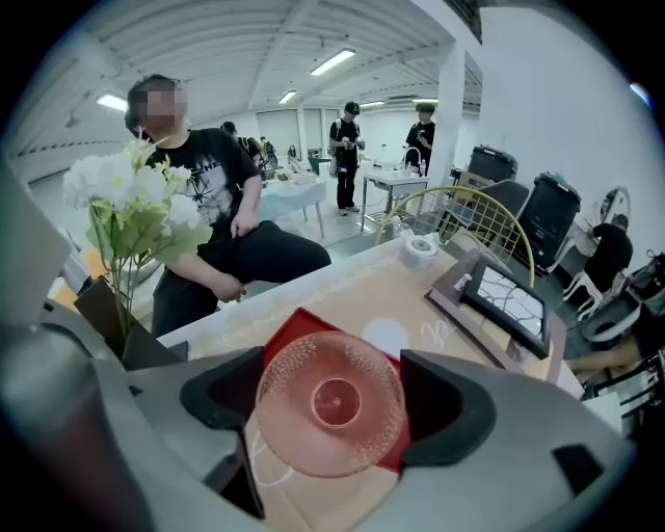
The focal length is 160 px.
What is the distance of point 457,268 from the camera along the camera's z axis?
0.697ft

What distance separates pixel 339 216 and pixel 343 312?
2267 mm

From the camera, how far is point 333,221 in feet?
7.223

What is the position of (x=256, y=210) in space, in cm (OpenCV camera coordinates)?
(-31.2, -24.6, 58.0)

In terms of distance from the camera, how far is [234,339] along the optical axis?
188 millimetres

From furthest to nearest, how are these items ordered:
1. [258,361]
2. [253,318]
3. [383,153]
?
1. [383,153]
2. [253,318]
3. [258,361]

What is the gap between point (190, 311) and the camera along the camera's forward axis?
0.376 m

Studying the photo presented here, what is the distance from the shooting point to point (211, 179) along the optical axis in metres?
0.416

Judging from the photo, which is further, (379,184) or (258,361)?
(379,184)

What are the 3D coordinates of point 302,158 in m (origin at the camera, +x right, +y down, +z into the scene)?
(-0.995, -3.740, 4.527)

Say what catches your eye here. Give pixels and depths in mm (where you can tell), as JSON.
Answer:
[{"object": "pink translucent cup", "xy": [330, 402]}, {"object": "red tray", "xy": [296, 328], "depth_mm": 194}]

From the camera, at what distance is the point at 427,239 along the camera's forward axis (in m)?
0.282

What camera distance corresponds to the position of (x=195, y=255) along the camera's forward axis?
0.416 m

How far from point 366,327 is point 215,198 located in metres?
0.607

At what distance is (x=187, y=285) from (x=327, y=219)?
6.747 ft

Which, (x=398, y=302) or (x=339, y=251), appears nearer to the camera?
(x=398, y=302)

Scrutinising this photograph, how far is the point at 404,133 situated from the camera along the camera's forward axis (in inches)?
131.14

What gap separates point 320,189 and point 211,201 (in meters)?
1.306
